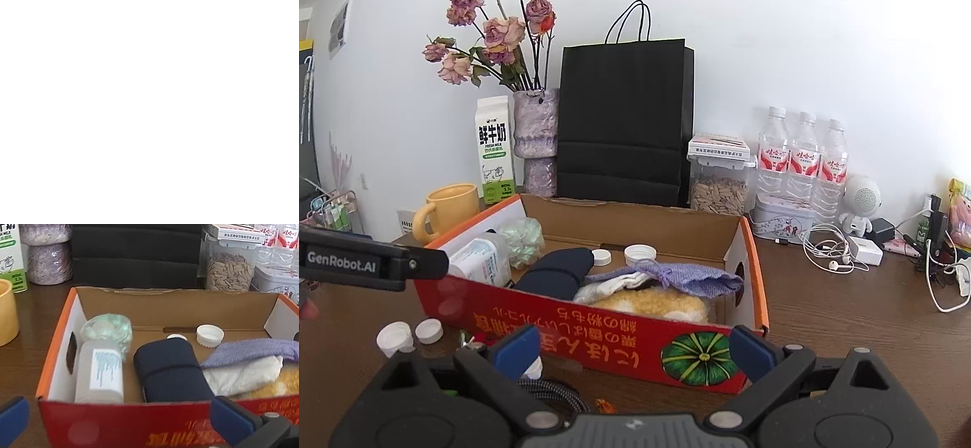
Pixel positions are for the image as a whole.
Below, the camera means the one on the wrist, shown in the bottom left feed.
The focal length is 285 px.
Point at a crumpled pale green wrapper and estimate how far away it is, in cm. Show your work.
Pixel: (108, 327)
Edge pixels: (88, 320), (131, 341)
Span in the image = √((131 − 88)² + (341 − 320)²) = 48 px
True span ≈ 5.8 cm
Depth = focal length × true span / span in the image = 285 × 5.8 / 48 = 34.4 cm
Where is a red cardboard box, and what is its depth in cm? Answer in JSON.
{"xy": [140, 428], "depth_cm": 22.2}
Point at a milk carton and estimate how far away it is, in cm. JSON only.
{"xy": [1, 234], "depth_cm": 49.7}
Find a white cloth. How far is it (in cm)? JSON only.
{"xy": [243, 372], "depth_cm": 27.6}
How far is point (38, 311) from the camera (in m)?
0.497
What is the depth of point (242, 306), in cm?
41.9
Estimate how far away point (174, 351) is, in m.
0.330
